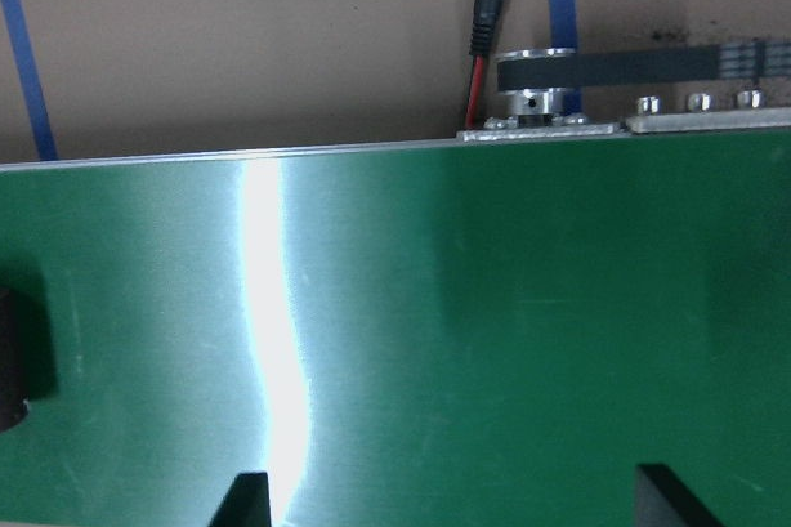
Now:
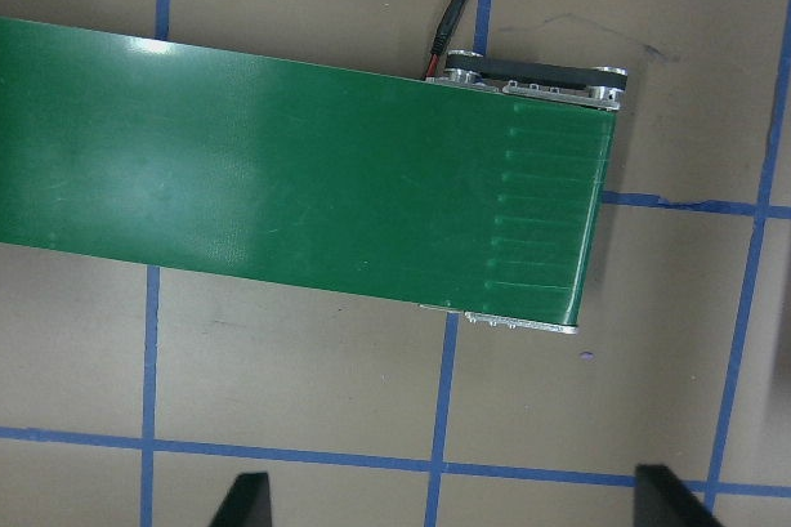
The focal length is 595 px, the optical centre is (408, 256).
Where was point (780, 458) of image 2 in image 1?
out of view
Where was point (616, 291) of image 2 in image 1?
out of view
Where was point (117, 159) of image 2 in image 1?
out of view
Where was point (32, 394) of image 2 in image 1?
out of view
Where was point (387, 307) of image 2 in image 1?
hidden
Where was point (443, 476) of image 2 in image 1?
out of view
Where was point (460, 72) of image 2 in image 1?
[529, 95]
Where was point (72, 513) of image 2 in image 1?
out of view
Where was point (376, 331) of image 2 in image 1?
hidden
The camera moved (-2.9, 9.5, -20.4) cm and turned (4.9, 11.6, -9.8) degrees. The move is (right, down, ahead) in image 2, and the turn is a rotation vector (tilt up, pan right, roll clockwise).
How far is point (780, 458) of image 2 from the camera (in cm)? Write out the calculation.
Match in image 1: out of view, so can't triangulate
Estimated depth ≈ 50.9 cm
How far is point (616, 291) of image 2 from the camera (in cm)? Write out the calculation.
Match in image 1: out of view, so can't triangulate
Estimated depth ≈ 48.5 cm
